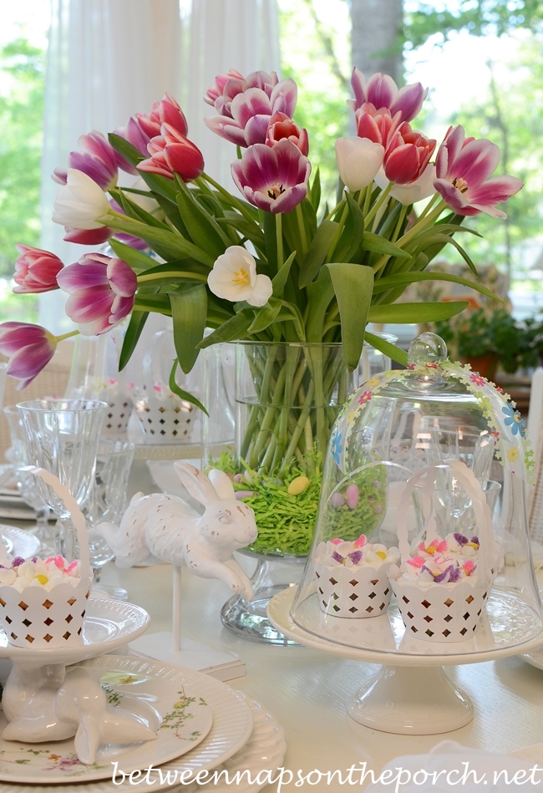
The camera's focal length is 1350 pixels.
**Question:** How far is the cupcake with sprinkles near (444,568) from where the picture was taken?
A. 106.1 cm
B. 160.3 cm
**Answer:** A

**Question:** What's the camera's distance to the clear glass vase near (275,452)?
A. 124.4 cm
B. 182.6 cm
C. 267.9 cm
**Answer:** A

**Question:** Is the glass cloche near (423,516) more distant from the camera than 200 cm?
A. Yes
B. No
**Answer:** B

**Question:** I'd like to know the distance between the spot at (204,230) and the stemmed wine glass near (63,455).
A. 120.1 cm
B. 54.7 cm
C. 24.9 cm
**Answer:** C

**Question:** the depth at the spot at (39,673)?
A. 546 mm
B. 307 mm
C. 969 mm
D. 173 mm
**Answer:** C

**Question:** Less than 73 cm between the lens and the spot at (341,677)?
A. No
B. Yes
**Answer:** A

